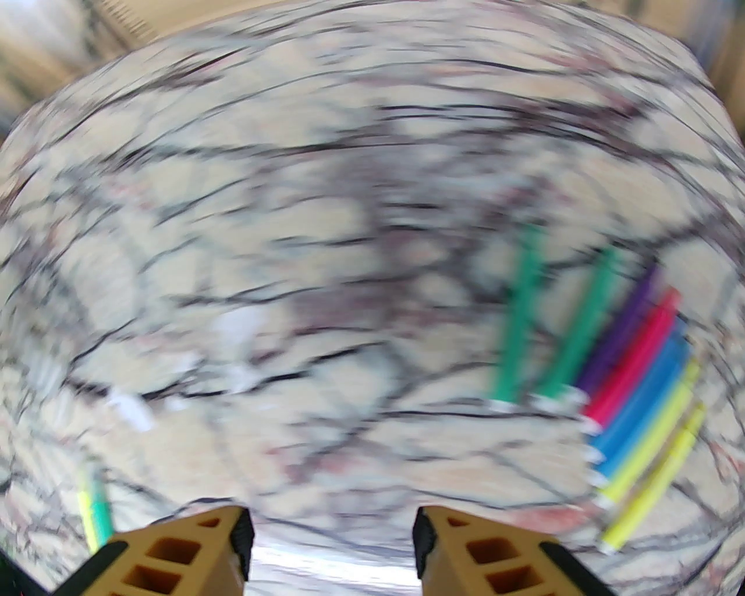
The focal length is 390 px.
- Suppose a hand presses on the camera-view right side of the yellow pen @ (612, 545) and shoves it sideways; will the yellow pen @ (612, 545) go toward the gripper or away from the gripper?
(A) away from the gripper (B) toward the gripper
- B
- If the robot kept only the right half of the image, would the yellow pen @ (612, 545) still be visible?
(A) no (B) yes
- B
